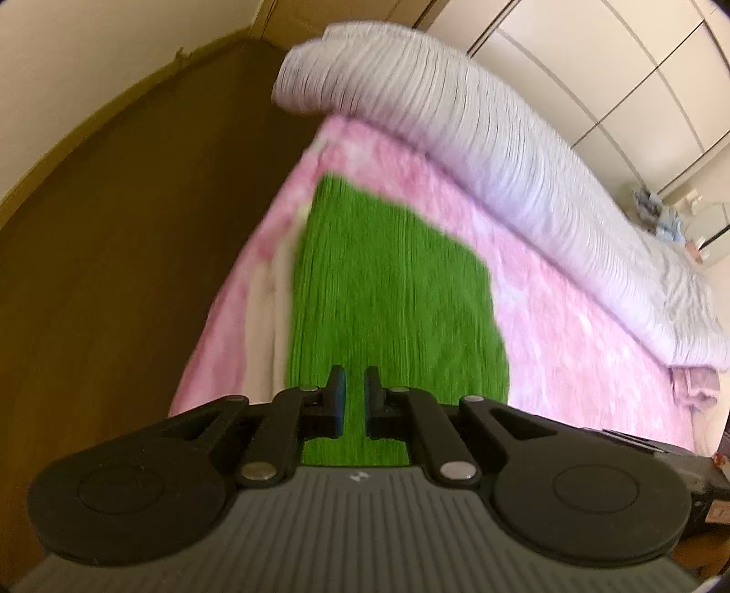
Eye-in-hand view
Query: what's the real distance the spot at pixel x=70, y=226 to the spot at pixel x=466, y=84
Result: Straight line: 110 centimetres.
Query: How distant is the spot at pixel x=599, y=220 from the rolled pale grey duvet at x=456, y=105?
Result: Approximately 48 centimetres.
